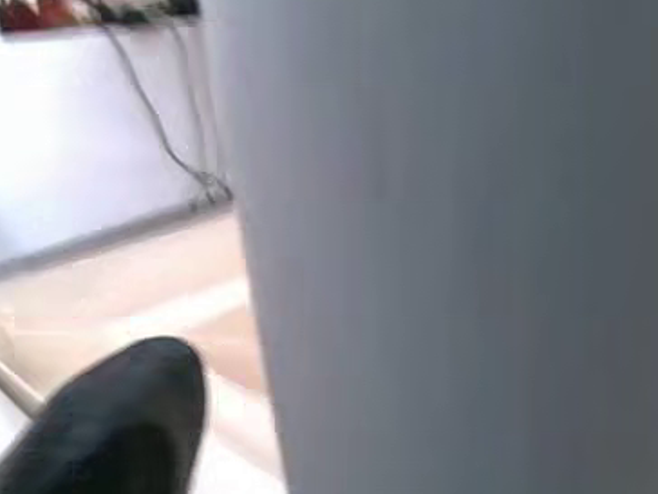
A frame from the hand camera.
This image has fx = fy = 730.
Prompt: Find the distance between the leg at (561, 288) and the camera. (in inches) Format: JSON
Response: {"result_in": 2.0}

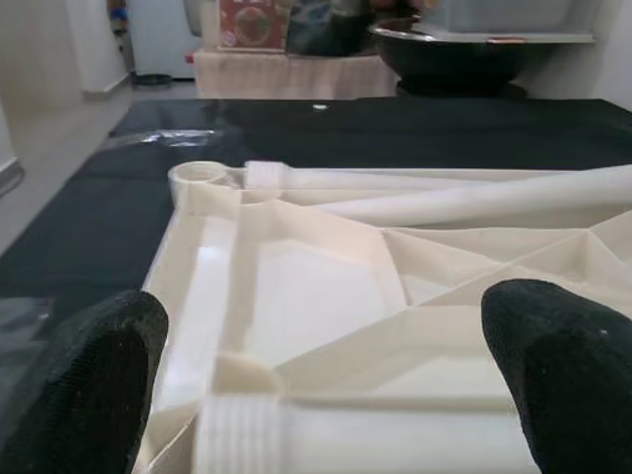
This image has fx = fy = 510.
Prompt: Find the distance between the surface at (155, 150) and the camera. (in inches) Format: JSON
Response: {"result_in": 25.2}

